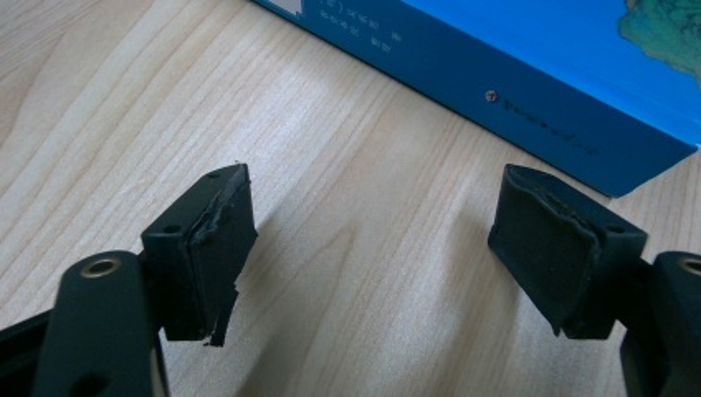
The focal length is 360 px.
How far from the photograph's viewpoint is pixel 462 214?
10.7 centimetres

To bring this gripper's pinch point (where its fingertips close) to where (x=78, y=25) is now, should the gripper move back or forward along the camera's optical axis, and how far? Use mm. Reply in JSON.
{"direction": "forward", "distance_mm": 27}

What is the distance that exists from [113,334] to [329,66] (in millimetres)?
108

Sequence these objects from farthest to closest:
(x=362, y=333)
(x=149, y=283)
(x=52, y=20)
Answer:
1. (x=52, y=20)
2. (x=362, y=333)
3. (x=149, y=283)

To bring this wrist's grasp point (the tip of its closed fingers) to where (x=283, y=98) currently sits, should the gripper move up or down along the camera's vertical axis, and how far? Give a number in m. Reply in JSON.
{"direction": "up", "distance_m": 0.037}

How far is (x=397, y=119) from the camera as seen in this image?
0.121m

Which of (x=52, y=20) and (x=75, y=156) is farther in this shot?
(x=52, y=20)

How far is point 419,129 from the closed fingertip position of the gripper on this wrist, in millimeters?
29

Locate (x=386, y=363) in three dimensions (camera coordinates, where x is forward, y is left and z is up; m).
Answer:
(0.090, -0.009, -0.041)

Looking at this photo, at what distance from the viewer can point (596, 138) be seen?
9.8cm

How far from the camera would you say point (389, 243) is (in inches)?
4.05

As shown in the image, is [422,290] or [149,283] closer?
[149,283]

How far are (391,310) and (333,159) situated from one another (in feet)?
0.160

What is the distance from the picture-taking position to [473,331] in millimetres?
93

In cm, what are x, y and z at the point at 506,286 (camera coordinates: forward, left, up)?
(9.8, -4.3, -2.4)

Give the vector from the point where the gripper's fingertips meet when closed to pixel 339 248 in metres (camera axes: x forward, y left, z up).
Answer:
(-0.010, 0.013, -0.012)

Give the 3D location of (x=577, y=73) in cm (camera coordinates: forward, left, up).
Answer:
(9.3, -6.0, 3.3)

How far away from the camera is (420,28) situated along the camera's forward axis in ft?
0.346

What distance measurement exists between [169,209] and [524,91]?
95 millimetres

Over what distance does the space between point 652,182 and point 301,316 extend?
0.115 meters

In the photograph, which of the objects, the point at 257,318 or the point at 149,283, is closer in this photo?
the point at 149,283

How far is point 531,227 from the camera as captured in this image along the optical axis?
0.254ft

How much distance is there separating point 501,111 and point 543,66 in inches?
0.72

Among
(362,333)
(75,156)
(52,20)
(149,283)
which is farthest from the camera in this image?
(52,20)

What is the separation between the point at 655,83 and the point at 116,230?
15.2 centimetres

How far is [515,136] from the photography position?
0.373 ft

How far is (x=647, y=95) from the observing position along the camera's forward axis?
9.1 cm
